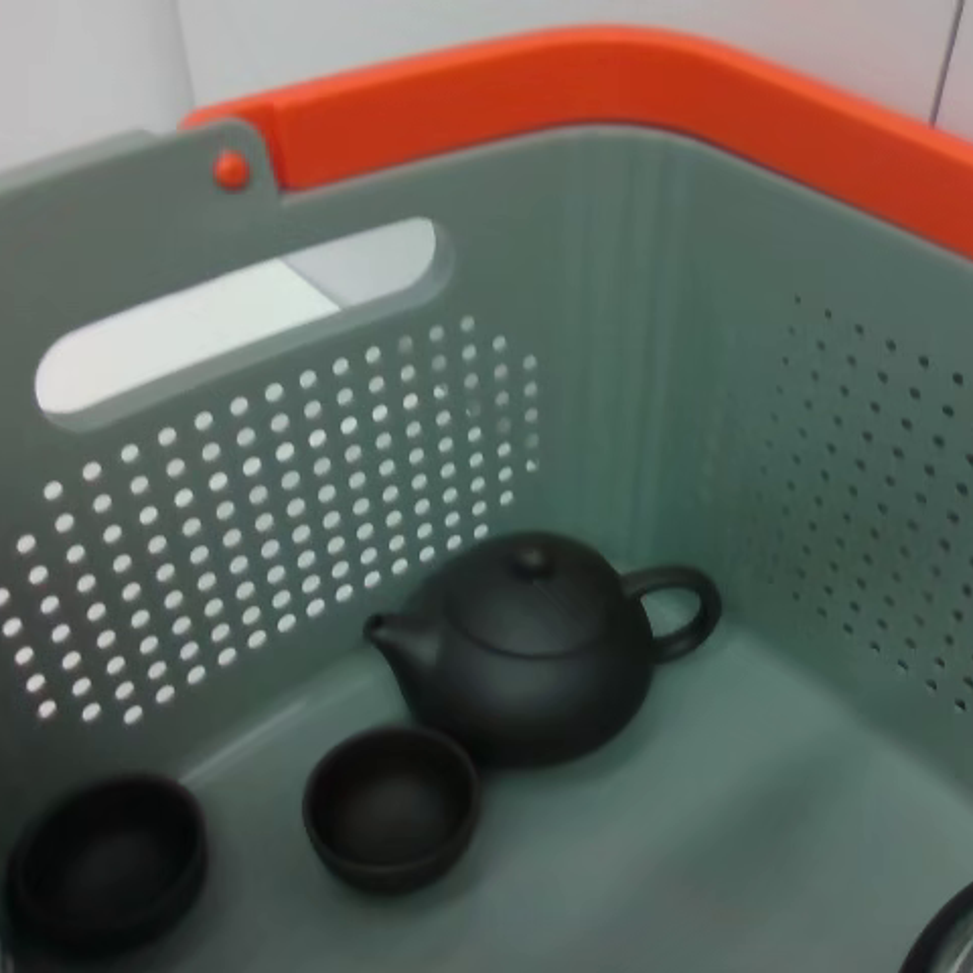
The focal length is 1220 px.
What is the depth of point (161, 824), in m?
0.354
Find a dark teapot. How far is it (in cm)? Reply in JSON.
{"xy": [524, 649], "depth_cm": 35.5}
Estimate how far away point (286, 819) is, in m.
0.367
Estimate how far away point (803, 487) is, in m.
0.371
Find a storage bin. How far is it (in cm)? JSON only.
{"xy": [744, 325], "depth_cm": 35.7}
